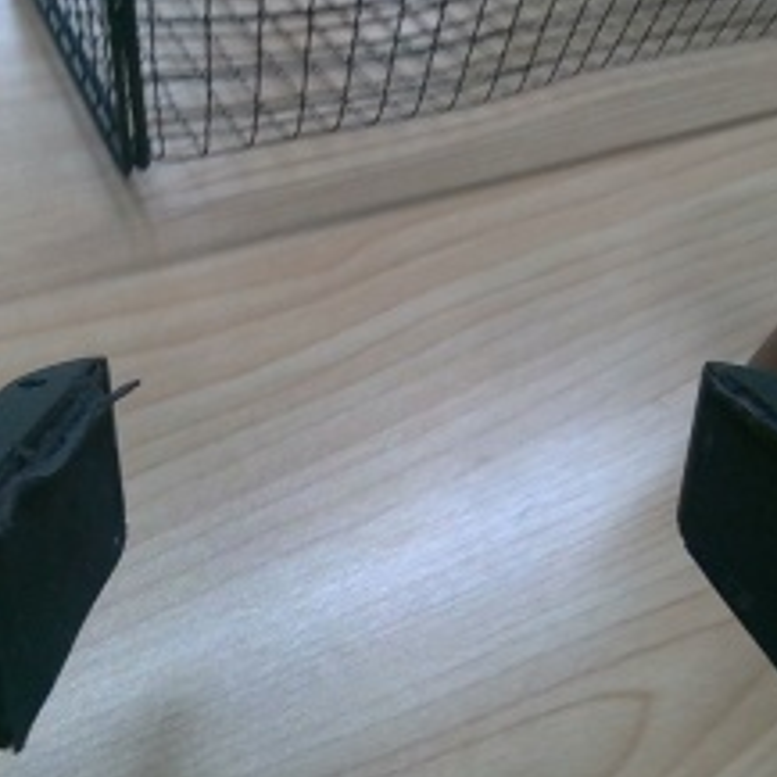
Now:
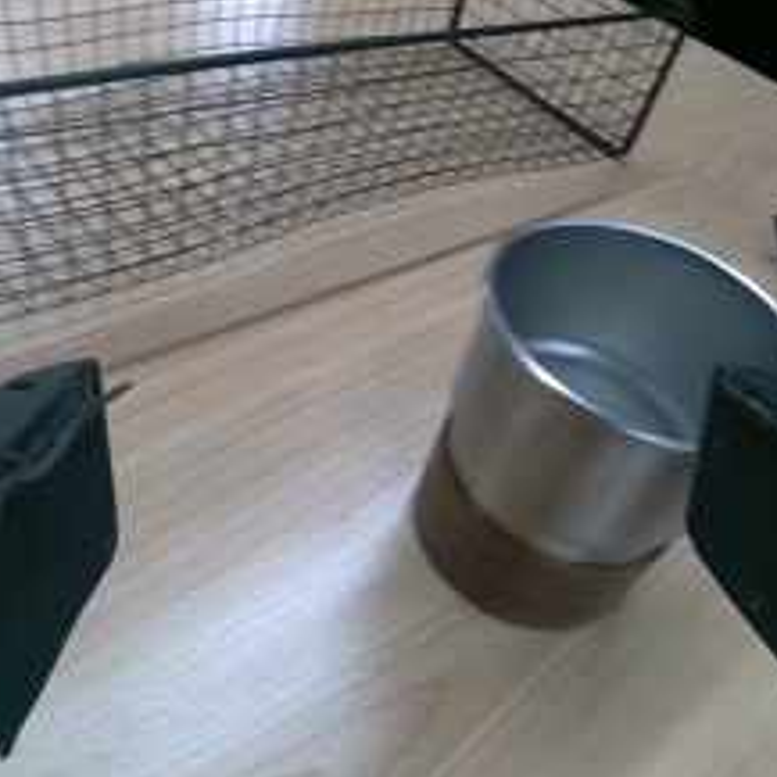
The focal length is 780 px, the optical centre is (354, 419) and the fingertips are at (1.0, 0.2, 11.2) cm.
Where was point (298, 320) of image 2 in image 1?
[585, 177]
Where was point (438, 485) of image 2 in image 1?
out of view
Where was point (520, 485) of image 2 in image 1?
out of view
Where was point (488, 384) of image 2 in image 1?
out of view
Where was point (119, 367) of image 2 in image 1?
[385, 208]
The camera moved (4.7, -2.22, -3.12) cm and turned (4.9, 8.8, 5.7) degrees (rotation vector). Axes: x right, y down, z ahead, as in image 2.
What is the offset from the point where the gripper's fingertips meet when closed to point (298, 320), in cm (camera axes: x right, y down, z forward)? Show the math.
Same point in image 1: (585, 177)
Lens distortion: small
Corrected for the turn = (585, 177) rotated by (-4.9, -8.8, -5.7) degrees = (435, 240)
Disparity in x = 435 - 298 = 137 px
Pixels from centre = 435 - 354 = 81 px
Depth = (focal length * move right - pixels from centre * move ahead) / disparity = (780 * 4.7 - 81 * (-3.12)) / 137 = (3666 - (-252.72)) / 137 = 3918.72 / 137 = 28.6 cm
Right of the camera = (x - centre x) * depth / focal length = (298 - 354) * 28.6 / 780 = -2.1 cm
Down from the camera = (y - centre y) * depth / focal length = (320 - 419) * 28.6 / 780 = -3.6 cm
Offset = (right, down, depth) - fingertips = (-2.1, -3.6, 28.6) - (1.0, 0.2, 11.2) = (-3.1, -3.8, 17.4) cm
Between the fingers? no
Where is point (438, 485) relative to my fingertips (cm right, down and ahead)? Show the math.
Same point in image 1: out of view, so can't triangulate
Depth by eye ≈ 21.0 cm
Right of the camera = (x - centre x) * depth / focal length = (438 - 354) * 21.0 / 780 = 2.3 cm
Down from the camera = (y - centre y) * depth / focal length = (485 - 419) * 21.0 / 780 = 1.8 cm
Offset = (right, down, depth) - fingertips = (2.3, 1.8, 21.0) - (1.0, 0.2, 11.2) = (1.3, 1.6, 9.8) cm
Between the fingers? no
